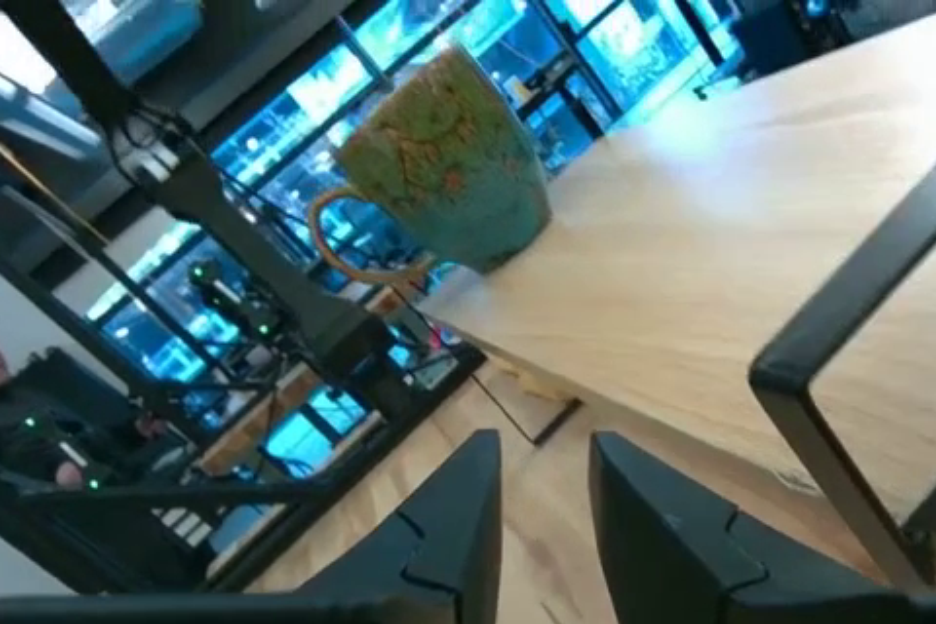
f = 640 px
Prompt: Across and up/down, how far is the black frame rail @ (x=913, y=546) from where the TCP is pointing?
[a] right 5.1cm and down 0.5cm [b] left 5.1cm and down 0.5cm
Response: [a]

